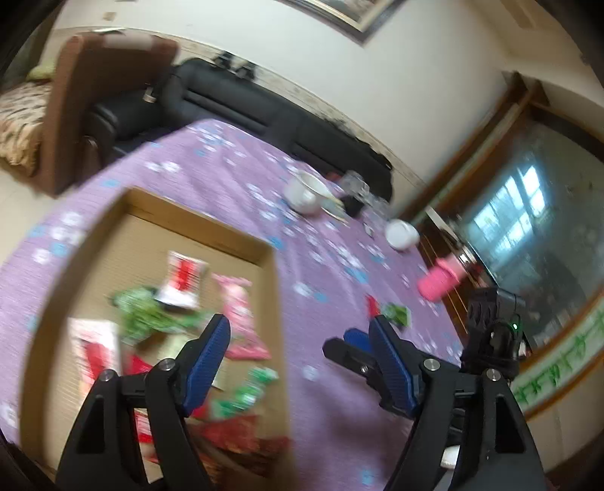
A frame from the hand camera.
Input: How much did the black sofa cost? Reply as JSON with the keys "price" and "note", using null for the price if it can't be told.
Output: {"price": null, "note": "The photo doesn't show what the sofa cost."}
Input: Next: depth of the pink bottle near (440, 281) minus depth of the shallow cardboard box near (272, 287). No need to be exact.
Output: Taking the shallow cardboard box near (272, 287) as the reference, the pink bottle near (440, 281) is farther away by 29 centimetres.
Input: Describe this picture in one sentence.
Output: Two black gripper fingers reach over a table with a purple cloth, where an open cardboard box holds colourful wrapped packets, with a black sofa against the wall behind.
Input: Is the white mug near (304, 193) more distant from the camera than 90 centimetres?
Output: no
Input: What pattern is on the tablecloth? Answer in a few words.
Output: White and blue flowers on purple
